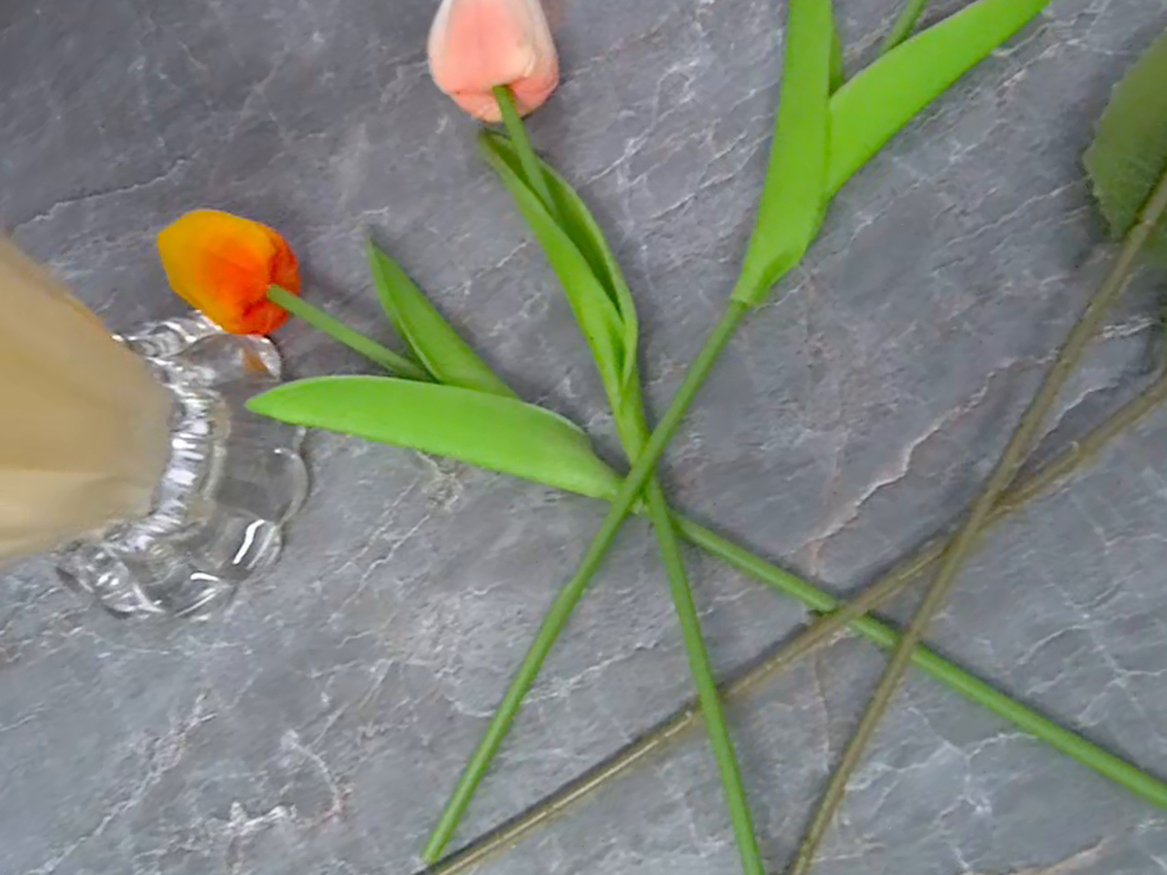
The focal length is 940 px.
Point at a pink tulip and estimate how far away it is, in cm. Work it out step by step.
Position in the image: (493, 35)
Edge pixels: (440, 4), (555, 87)
Span in pixels = √((555 - 440)² + (87 - 4)²) = 142 px
Actual span ≈ 3.9 cm
Depth = focal length · actual span / span in pixels = 940 · 3.9 / 142 = 25.8 cm
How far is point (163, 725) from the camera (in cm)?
28.4
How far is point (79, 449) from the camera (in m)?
0.216
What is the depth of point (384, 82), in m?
0.308
